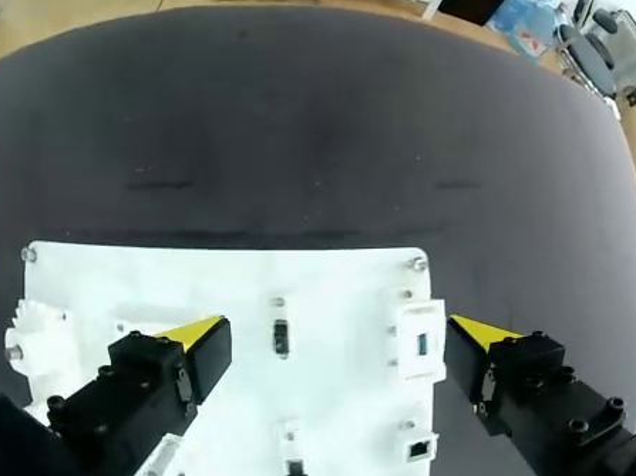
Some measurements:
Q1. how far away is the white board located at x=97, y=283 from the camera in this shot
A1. 155 millimeters

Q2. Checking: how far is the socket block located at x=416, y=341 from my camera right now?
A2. 154 millimeters

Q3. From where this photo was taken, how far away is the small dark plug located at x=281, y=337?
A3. 154 millimeters

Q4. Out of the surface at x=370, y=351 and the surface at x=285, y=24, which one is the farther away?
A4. the surface at x=285, y=24

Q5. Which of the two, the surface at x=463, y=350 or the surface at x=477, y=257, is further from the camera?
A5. the surface at x=477, y=257

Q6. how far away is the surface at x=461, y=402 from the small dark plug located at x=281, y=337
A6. 144 millimeters

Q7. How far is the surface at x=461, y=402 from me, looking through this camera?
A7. 180 millimeters

